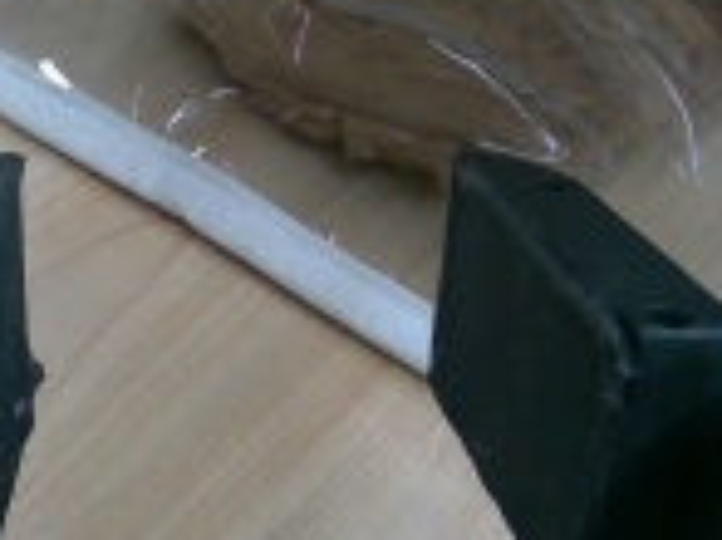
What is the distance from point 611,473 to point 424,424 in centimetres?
9.0

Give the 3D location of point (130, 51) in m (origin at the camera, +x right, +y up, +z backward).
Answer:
(-0.044, 0.042, -0.201)

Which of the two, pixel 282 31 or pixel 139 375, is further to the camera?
pixel 282 31

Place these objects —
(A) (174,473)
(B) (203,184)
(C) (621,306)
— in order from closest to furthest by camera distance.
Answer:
(C) (621,306)
(A) (174,473)
(B) (203,184)

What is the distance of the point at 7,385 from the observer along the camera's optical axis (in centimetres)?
9.7

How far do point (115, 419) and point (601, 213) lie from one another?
84mm

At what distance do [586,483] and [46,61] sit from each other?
142mm

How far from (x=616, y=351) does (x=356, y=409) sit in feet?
0.30

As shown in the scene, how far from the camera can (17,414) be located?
0.339 feet

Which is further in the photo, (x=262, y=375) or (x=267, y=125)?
(x=267, y=125)

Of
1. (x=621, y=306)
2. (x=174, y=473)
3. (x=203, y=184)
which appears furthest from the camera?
(x=203, y=184)

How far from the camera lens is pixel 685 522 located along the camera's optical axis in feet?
0.29

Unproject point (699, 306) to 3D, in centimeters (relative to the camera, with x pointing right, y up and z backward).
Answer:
(2.5, -0.3, -8.6)

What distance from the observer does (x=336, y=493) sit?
0.16 m

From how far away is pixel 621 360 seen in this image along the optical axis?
82 millimetres

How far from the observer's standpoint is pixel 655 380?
82 millimetres

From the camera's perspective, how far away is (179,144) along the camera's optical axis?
19.0 cm

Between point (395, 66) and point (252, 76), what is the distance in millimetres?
27

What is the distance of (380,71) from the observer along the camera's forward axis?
0.20 m

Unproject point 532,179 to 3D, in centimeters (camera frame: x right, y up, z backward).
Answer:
(1.6, 0.9, -10.7)

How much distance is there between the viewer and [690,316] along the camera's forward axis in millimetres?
84

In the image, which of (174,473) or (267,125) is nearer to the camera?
(174,473)
